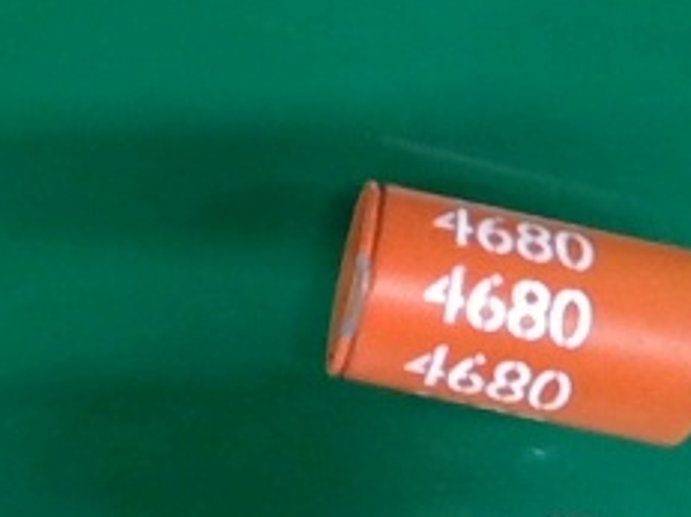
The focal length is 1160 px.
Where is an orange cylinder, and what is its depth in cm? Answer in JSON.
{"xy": [498, 309], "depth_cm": 24.1}
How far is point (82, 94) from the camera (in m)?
0.277
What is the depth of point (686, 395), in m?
0.245
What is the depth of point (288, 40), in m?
0.274
